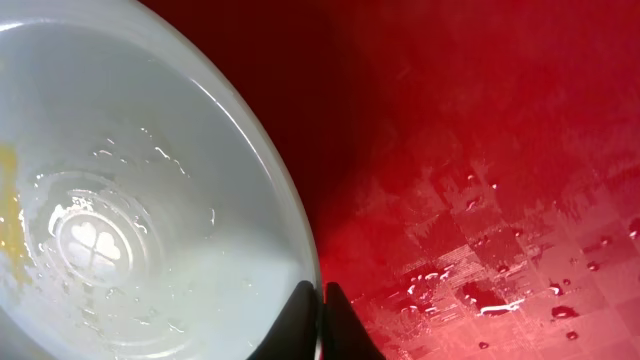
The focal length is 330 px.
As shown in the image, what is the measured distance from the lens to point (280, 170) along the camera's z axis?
0.100m

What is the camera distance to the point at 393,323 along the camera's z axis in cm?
11.1

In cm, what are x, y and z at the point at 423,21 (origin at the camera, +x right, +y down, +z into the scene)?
(2.8, -4.1, 8.4)

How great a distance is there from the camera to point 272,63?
0.310ft

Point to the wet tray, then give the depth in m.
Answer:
[480,150], 0.090 m

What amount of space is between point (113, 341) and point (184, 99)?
0.108 meters

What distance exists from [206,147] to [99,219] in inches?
2.08

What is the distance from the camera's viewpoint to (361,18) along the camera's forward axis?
3.40 inches

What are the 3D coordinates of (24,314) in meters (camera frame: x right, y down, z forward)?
(-0.129, 0.060, 0.142)

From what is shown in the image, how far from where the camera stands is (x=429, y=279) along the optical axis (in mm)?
104

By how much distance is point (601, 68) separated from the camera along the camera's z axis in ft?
0.260

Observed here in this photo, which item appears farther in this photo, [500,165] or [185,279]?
[185,279]

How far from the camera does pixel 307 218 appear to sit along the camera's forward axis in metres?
0.106

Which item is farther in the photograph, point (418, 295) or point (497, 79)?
point (418, 295)

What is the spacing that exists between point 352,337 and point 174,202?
0.074 metres

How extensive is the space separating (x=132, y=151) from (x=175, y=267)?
1.70 inches

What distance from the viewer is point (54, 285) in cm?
12.9

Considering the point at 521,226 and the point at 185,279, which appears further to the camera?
the point at 185,279
